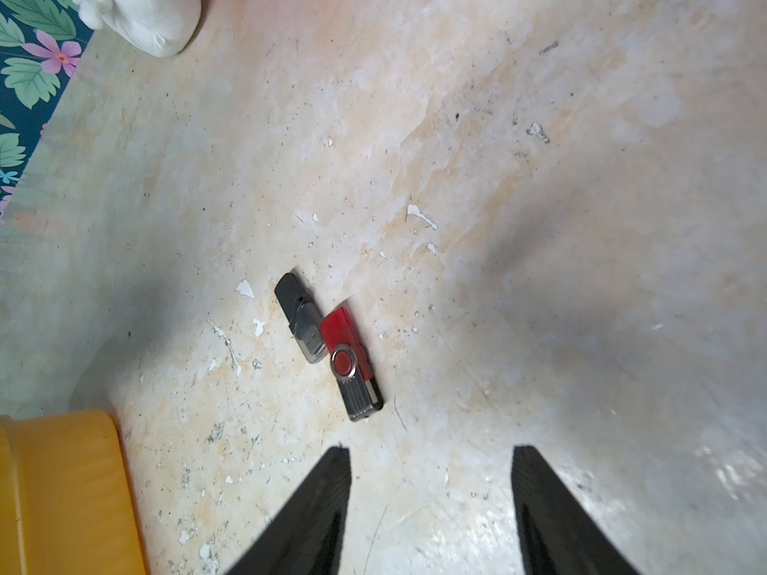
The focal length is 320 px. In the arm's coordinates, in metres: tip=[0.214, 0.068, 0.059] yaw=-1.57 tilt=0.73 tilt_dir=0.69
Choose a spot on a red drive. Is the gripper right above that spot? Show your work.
Red drive: at (344, 343)
Where the gripper would land: (488, 415)
Offset right in the image ≈ -0.074 m
Offset up in the image ≈ 0.026 m
Image right, in the arm's axes = (cos(yaw), sin(yaw)) = (cos(-1.57), sin(-1.57)) = (0.001, -1.000)
Image up, in the arm's axes = (-sin(yaw), cos(yaw)) = (1.000, 0.001)
Move = offset right × image right + offset up × image up = -0.074 × (0.001, -1.000) + 0.026 × (1.000, 0.001) = (0.026, 0.074) m
Goal = tip + move = (0.214, 0.068) + (0.026, 0.074) = (0.240, 0.142) m
Length of the move = √(0.026² + 0.074²) = 0.078 m
Lined up (within 0.02 m)? 0.078 ≥ 0.02, so no
